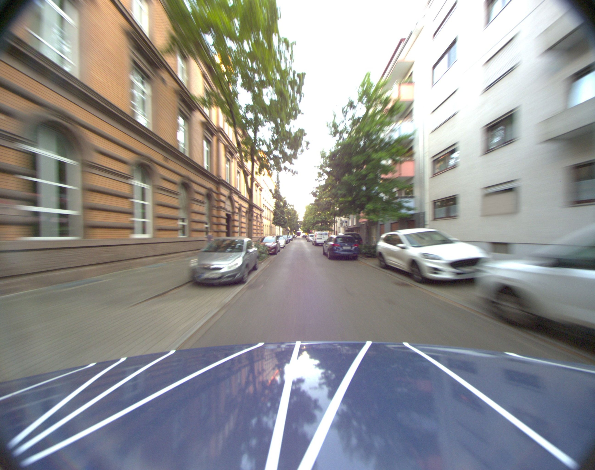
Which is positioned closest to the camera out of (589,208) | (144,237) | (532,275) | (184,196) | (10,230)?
(532,275)

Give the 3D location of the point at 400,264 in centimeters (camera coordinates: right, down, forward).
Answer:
(368, 97, 756)

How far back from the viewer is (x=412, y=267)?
6732 millimetres

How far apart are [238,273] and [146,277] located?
382 centimetres

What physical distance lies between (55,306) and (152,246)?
5.16 m

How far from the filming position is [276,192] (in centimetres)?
2920

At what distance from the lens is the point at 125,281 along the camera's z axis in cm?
682

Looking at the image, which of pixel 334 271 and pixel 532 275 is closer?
pixel 532 275

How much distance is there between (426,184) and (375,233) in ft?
35.0

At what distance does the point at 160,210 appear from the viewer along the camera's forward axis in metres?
9.94

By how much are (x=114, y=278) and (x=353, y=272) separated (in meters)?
8.62

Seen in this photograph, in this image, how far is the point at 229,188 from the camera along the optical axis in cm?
1867

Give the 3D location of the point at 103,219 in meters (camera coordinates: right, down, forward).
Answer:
(-6.59, -0.61, 7.04)

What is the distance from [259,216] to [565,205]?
105ft

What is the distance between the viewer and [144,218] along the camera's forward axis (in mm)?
9629

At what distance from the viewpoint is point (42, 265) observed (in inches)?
211

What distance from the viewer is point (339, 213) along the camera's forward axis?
50.7 ft

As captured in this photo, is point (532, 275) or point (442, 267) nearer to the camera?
point (532, 275)

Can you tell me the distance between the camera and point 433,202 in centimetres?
1308

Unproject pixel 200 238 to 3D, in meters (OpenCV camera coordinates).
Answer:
(-6.54, 0.06, 13.85)

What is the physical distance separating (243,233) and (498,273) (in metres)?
22.9

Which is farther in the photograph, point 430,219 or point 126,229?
point 430,219

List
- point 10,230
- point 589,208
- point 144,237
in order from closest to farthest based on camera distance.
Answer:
point 10,230 < point 589,208 < point 144,237
